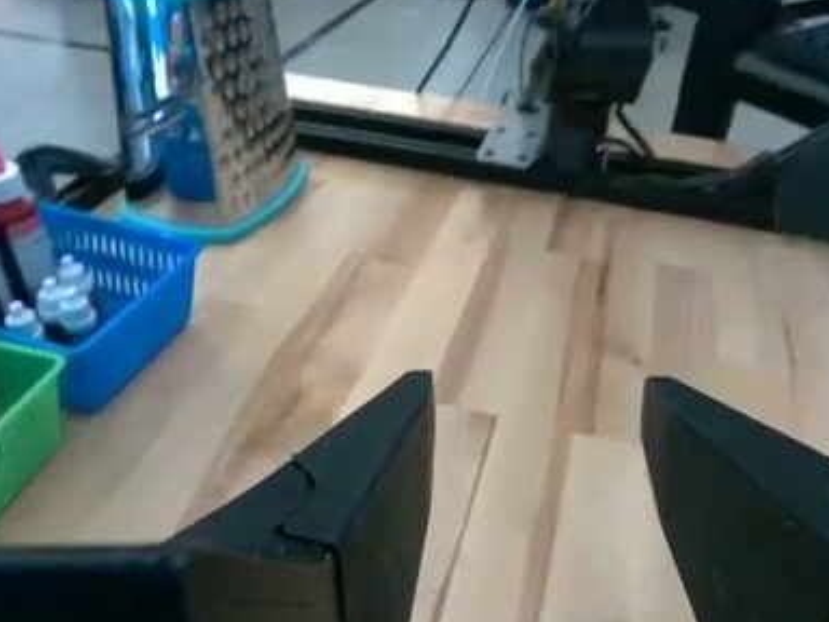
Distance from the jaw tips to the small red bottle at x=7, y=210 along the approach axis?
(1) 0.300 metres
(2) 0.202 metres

(1) 0.300 metres

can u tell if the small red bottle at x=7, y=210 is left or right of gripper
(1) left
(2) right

(1) left

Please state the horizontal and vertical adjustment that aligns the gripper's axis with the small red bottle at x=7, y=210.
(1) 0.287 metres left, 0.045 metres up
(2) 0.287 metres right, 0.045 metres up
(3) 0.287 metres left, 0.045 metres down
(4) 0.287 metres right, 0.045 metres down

(3) 0.287 metres left, 0.045 metres down

